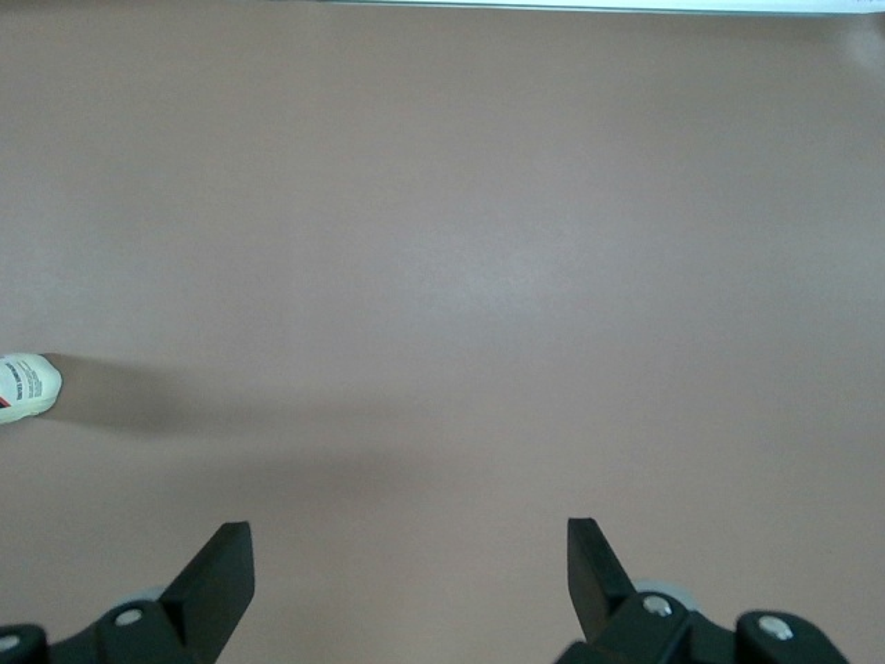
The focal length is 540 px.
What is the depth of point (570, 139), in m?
0.63
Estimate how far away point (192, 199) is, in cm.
61.1
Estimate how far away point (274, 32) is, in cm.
61.3
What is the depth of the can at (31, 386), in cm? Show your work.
True span: about 6.8 cm
Opposite edges: (31, 353), (31, 417)
Apparent span = 417 - 353 = 64 px
Distance = focal length * true span / apparent span = 540 * 6.8 / 64 = 57.4 cm
